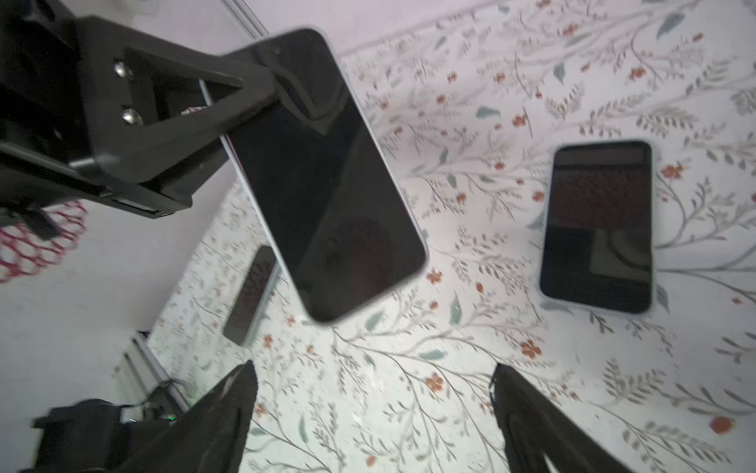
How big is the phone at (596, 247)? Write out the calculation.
Actual span ~ 14.4 cm
Edges: (596, 144), (596, 307)
Span in pixels = 307 - 144 = 163 px
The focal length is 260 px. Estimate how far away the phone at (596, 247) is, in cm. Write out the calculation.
Distance = focal length * actual span / span in pixels = 260 * 14.4 / 163 = 23.0 cm
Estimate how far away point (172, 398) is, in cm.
42.0
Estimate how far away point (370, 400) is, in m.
0.269
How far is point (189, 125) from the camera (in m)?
0.124
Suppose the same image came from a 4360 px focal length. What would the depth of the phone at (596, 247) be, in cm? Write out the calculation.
Distance = focal length * actual span / span in pixels = 4360 * 14.4 / 163 = 385.2 cm
